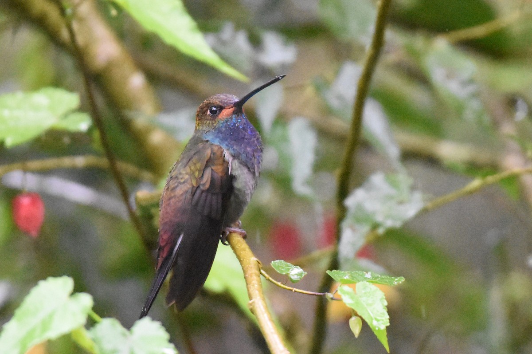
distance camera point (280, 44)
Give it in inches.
21 in.

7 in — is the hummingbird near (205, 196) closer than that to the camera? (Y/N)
N.

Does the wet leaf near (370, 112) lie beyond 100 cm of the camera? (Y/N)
N.

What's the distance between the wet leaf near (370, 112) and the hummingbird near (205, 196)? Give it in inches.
6 in.

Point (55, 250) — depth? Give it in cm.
63 cm.

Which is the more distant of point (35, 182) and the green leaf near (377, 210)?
Point (35, 182).

